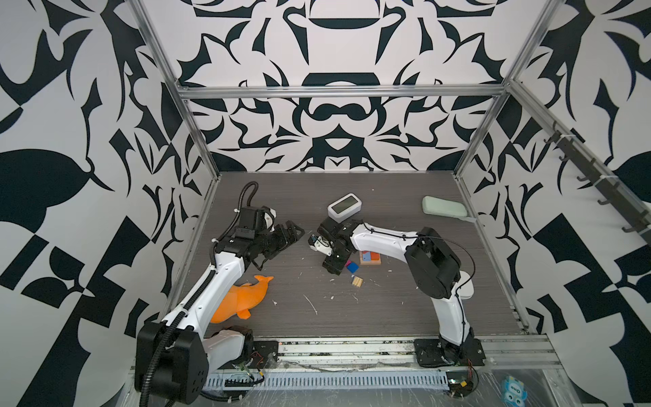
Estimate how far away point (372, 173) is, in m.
1.28
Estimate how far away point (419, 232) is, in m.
0.57
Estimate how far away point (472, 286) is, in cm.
84.7
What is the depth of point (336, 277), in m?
0.91
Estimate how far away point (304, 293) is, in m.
0.87
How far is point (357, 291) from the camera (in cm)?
87.9
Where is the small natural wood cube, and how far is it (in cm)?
(357, 281), 88.3 cm
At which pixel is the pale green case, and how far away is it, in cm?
(431, 205), 108.3 cm
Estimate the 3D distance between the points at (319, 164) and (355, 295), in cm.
64.3
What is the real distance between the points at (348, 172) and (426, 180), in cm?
38.3
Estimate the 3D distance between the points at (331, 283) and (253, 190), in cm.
42.7
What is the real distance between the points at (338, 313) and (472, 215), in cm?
72.0
